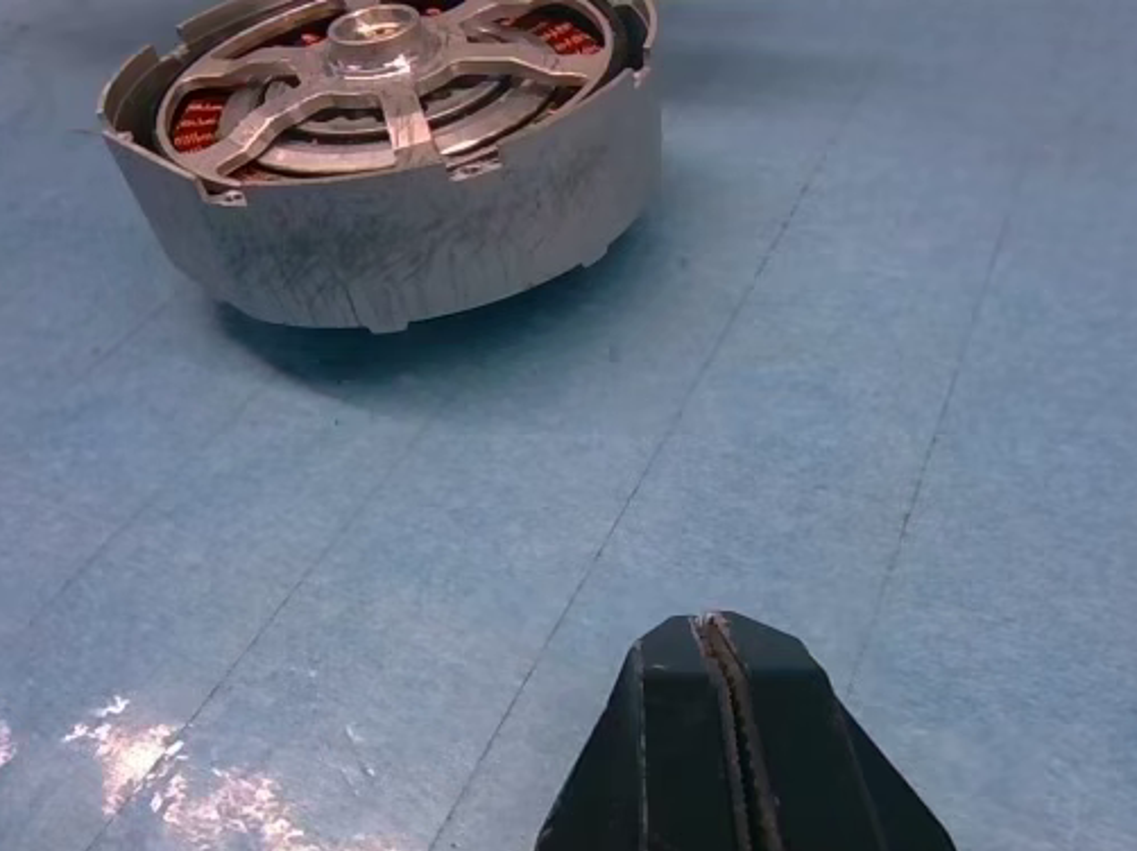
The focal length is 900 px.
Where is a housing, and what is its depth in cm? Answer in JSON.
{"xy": [386, 216], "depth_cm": 13.3}
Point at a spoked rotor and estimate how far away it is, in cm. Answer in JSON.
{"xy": [372, 55], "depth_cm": 15.3}
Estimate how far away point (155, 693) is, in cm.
12.1
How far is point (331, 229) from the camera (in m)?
0.134
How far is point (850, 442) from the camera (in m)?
0.140
